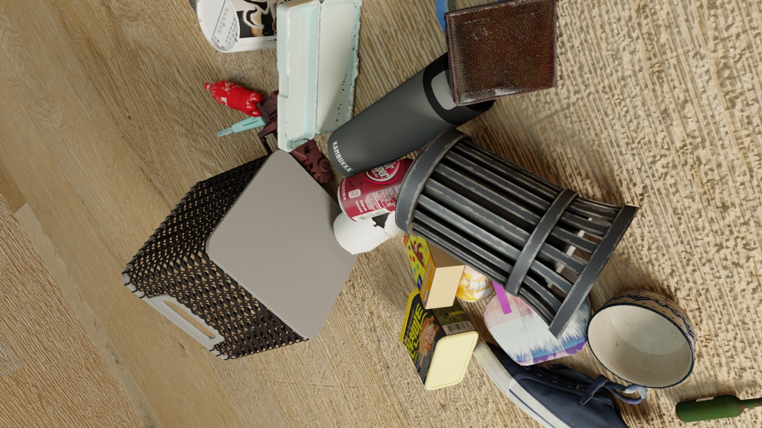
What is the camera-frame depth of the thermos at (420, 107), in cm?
71.1
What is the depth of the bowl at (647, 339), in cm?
64.3
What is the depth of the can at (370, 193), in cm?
74.2
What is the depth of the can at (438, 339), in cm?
83.3
